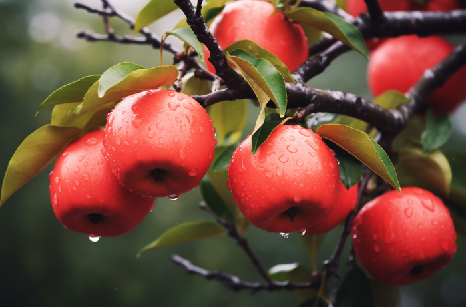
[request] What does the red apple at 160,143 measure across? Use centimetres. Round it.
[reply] 8 cm
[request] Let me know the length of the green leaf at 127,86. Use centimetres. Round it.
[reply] 8 cm
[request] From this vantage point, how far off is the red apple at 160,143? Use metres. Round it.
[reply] 0.30 m
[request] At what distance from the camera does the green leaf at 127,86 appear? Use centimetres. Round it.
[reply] 30 cm
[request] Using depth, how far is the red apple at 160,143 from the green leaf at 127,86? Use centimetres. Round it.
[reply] 5 cm
